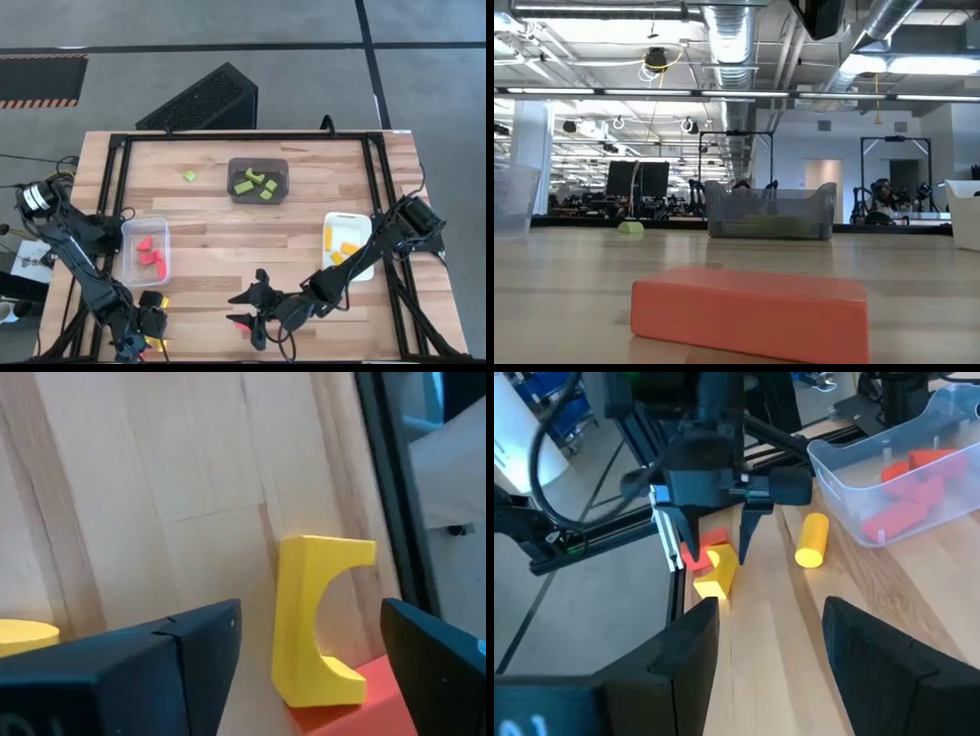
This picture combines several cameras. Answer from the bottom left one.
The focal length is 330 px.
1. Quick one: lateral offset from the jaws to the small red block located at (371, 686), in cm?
right 2.6 cm
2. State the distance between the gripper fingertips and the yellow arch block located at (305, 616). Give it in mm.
6 mm
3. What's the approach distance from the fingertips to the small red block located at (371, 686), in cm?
1.0 cm
